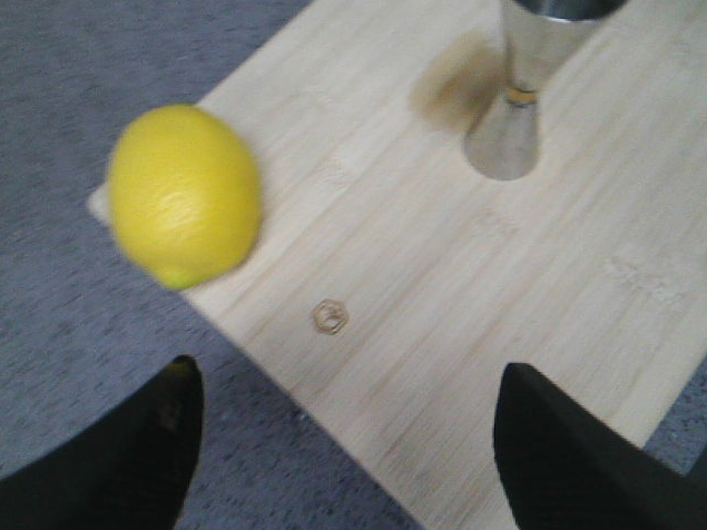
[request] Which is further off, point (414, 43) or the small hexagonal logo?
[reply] point (414, 43)
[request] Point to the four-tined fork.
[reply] Four-tined fork not found
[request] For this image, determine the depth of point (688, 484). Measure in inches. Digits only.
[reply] 3.0
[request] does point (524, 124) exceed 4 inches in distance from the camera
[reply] Yes
